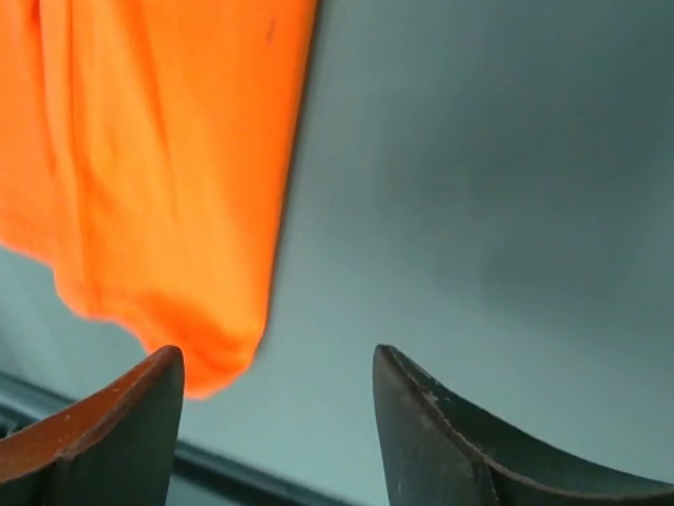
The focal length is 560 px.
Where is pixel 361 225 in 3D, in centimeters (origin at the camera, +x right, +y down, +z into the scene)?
(0.7, -0.8, 17.5)

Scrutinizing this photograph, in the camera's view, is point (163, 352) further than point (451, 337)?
No

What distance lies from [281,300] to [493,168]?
3.92 inches

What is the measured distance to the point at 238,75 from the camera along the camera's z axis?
0.167 m

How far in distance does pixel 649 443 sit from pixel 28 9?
0.254 meters

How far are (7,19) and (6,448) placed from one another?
0.666ft

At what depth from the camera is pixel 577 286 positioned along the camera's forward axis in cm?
14.6

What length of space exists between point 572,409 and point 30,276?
31.0cm

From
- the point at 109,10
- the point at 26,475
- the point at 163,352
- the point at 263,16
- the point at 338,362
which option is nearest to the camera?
the point at 26,475

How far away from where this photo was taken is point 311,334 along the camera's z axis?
21.2 cm

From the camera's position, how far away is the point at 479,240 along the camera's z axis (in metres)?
0.155

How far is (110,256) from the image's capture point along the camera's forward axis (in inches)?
9.50

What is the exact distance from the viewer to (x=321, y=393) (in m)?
0.227

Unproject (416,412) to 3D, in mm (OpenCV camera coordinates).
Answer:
(15, 29, 103)

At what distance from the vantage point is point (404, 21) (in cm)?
13.8

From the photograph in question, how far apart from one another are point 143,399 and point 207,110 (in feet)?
0.357

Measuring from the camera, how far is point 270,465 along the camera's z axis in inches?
11.01

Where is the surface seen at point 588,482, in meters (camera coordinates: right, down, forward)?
(0.029, 0.026, 0.064)

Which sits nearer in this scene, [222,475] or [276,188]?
[276,188]

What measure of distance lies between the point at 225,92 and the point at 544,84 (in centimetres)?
9.3

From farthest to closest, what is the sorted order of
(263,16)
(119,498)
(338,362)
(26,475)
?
(338,362)
(263,16)
(119,498)
(26,475)

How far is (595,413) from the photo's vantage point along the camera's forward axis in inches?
6.36
